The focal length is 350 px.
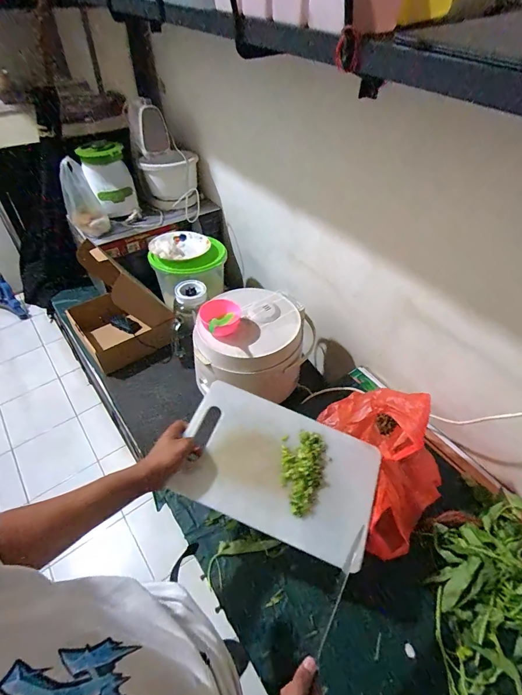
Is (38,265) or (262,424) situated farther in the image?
(38,265)

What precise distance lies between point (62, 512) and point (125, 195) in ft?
3.400

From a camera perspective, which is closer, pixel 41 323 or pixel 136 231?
pixel 136 231

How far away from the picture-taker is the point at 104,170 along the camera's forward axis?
1.229 metres

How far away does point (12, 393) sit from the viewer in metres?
1.990

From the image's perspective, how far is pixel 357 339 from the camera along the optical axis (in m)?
1.077

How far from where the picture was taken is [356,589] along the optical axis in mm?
700

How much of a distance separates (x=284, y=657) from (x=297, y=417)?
0.413 m

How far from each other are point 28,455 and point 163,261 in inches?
52.25

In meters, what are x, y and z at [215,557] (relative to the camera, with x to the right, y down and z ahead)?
(-0.092, 0.422, 0.710)

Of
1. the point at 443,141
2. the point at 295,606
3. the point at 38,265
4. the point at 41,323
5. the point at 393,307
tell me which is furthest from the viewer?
the point at 41,323

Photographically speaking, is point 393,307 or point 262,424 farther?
point 393,307

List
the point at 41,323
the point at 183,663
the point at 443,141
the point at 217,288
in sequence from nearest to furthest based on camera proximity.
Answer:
the point at 183,663, the point at 443,141, the point at 217,288, the point at 41,323

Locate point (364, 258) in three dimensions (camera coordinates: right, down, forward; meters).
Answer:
(0.294, -0.253, 1.002)

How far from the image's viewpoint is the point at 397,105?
2.371ft

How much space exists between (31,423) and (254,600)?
1748 millimetres

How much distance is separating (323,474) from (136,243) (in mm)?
976

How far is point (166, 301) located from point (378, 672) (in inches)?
44.19

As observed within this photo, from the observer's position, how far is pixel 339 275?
1.085m

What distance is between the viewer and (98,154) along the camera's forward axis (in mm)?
1238

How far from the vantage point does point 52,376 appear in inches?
79.75

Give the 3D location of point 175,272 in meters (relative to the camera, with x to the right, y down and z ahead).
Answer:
(-0.276, -0.241, 1.138)

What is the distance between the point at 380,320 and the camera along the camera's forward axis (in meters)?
1.007
